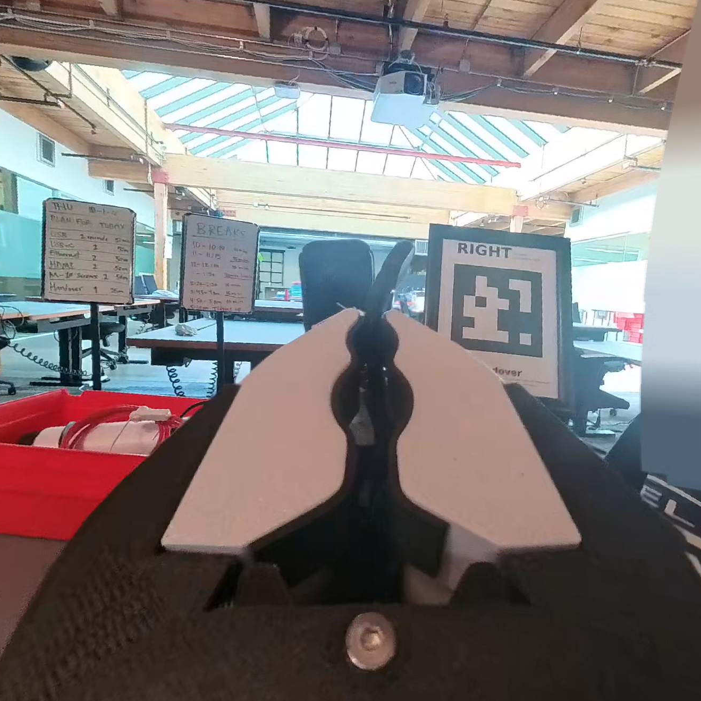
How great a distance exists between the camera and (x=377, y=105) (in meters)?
3.664

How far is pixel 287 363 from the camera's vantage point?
0.103 metres

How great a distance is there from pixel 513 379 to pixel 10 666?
677 millimetres

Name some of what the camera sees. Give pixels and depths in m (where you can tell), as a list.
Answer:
- slanted glass skylight (335, 124)
- white projector (398, 96): 3.443 m

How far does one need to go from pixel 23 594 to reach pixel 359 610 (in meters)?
0.451

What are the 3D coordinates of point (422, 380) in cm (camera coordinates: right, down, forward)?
(1.7, 0.7, 9.6)

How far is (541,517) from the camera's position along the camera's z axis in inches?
2.57

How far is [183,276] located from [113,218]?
284 mm

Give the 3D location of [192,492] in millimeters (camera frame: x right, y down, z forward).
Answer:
(-26, 24, 73)

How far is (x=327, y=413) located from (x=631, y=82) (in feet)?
18.765

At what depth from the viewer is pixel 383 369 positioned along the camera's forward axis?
12.5 centimetres

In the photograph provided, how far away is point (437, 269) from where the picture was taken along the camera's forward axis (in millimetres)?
713

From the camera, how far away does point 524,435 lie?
3.15 inches

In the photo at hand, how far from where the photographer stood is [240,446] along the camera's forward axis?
0.082 metres

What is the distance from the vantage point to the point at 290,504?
7.0 centimetres
